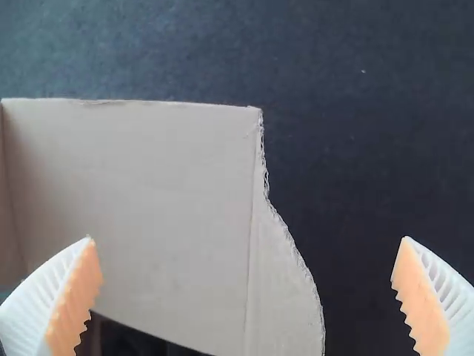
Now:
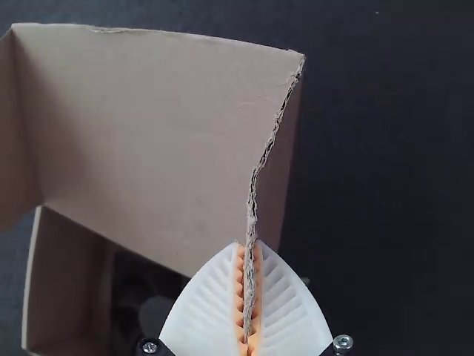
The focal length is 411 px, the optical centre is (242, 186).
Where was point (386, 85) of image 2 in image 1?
[371, 149]
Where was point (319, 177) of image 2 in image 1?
[305, 247]
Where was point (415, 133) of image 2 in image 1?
[402, 197]
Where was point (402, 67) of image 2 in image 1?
[388, 129]
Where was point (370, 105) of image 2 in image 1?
[355, 171]
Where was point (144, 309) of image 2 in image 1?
out of view
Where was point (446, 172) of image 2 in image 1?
[434, 233]
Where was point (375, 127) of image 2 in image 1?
[360, 193]
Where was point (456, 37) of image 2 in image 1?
[443, 91]
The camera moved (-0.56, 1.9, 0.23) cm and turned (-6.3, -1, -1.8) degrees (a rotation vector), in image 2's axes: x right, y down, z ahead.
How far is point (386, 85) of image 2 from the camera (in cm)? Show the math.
In image 1: (371, 149)
Lens distortion: too large to triangulate
Depth by eye ≈ 27.2 cm
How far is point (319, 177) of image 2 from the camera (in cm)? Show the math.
In image 1: (305, 247)
Lens distortion: small
Corrected for the turn = (305, 247) rotated by (6.3, 1, 1.8) degrees = (310, 204)
Disparity in y = 204 - 177 = 27 px
Pixels from centre = 204 - 186 = 18 px
Depth = (focal length · move down - pixels from centre · move ahead) / disparity = (411 · 1.9 - 18 · 0.23) / 27 = (780.9 - 4.14) / 27 = 776.76 / 27 = 28.8 cm
